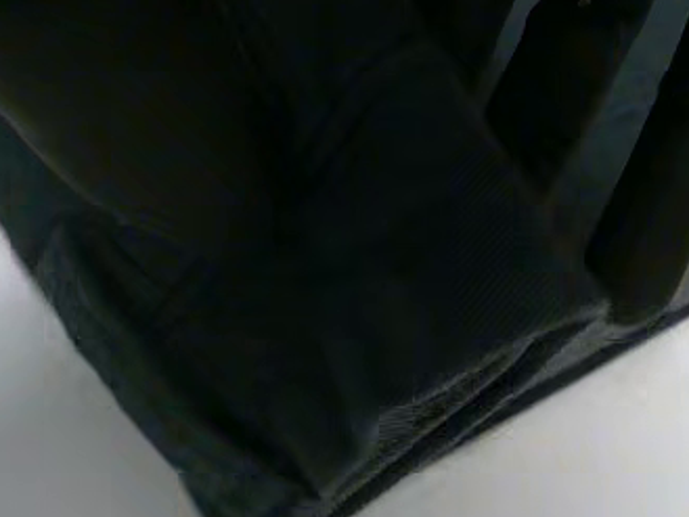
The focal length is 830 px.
Pixel [65, 495] is how far from pixel [436, 503]? Answer in meters. Tell me briefly.

~0.073 metres

Depth estimate for pixel [417, 509], please. Answer in meters. Answer in a sentence.

It's roughly 0.163 metres from the lens.

From this vantage point, how far off is pixel [21, 407]? Answer in meters. Tell me briefly.

0.165 metres from the camera.

From the camera, how far is pixel [65, 495]? Answer in meters. Answer in a sentence.

It's 0.160 metres away.

Camera distance of pixel [5, 354]? Answer in meters. Answer in a sentence.

Its depth is about 0.166 metres.

Pixel [503, 497] is less than 0.083 metres from camera, true? True or false?

false

